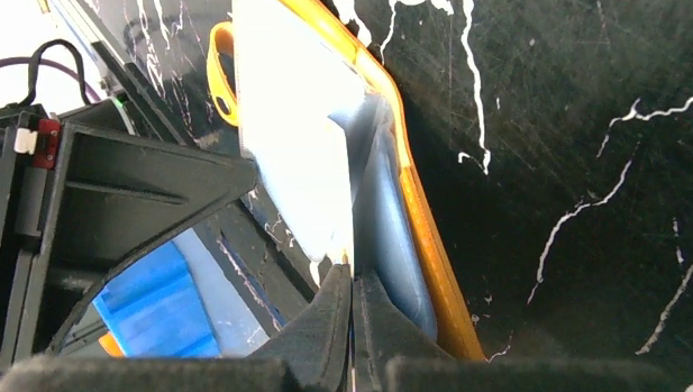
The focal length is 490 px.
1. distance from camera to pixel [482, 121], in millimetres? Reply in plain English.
Measured from the camera, pixel [482, 121] is 119 mm away.
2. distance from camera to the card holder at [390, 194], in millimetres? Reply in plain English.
Measured from the camera, the card holder at [390, 194] is 132 mm away.
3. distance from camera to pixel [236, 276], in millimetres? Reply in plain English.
Measured from the camera, pixel [236, 276] is 408 mm away.
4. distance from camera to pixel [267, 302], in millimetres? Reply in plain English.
Measured from the camera, pixel [267, 302] is 373 mm away.
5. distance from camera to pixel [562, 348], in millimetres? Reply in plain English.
Measured from the camera, pixel [562, 348] is 130 mm away.
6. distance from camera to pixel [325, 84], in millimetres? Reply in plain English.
Measured from the camera, pixel [325, 84] is 158 mm away.
